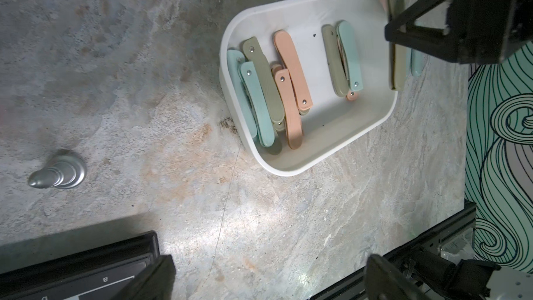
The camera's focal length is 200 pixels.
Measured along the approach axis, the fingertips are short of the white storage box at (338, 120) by 23.9 cm.
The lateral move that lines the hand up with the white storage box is 11.3 cm right.
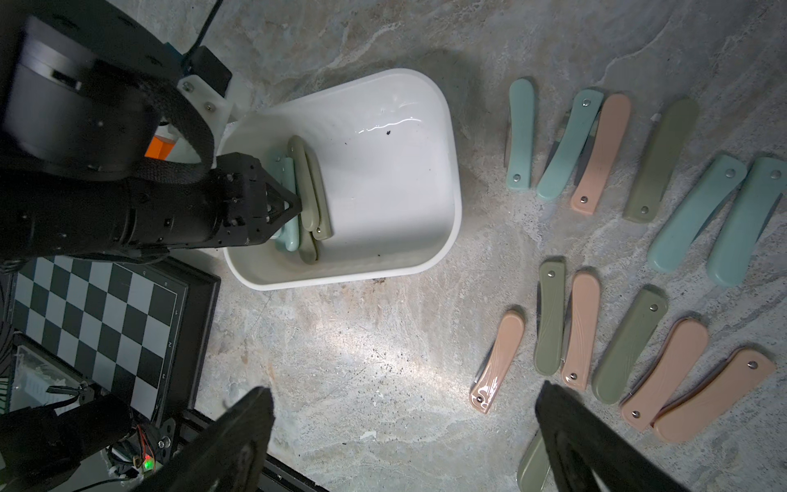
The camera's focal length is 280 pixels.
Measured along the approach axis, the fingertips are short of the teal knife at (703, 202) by 15.4 cm.
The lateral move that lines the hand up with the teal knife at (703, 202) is 24.6 cm right.
